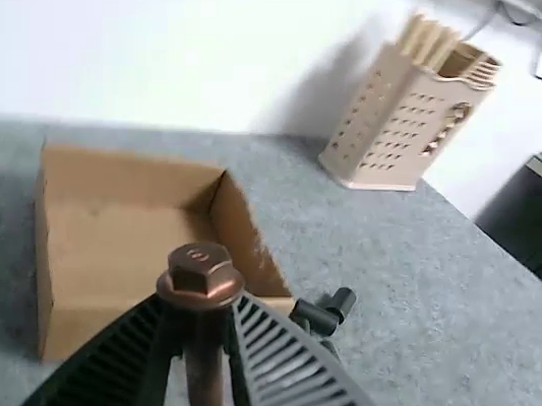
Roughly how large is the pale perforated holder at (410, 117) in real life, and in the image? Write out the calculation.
Real size ≈ 15.2 cm
Opposite edges: (362, 188), (434, 72)
Apparent size = √((434 − 362)² + (188 − 72)²) = 137 px
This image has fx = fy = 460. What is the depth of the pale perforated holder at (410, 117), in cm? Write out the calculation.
Distance from the camera = focal length × real size ÷ apparent size = 460 × 15.2 ÷ 137 = 51.0 cm
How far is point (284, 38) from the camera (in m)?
0.51
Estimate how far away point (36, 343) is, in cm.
27.5
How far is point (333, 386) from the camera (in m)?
0.09
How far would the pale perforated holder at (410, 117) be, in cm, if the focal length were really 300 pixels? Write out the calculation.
Distance from the camera = focal length × real size ÷ apparent size = 300 × 15.2 ÷ 137 = 33.3 cm
